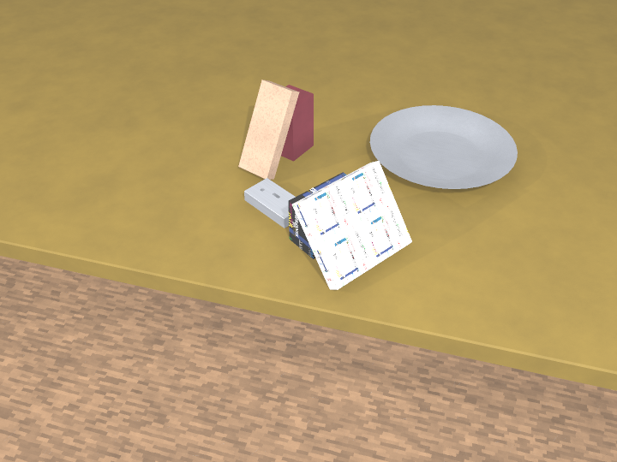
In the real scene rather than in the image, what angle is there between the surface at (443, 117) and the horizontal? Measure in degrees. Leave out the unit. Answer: 25
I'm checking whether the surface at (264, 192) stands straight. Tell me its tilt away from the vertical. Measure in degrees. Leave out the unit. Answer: 89
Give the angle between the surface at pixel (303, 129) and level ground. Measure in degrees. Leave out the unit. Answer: 90
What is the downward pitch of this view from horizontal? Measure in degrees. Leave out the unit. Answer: 42
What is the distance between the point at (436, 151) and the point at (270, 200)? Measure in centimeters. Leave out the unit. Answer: 26.6
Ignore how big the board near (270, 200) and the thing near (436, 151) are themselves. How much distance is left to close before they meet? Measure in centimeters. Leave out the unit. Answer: 12.7
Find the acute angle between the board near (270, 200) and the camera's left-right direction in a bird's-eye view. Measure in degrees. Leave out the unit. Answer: 46
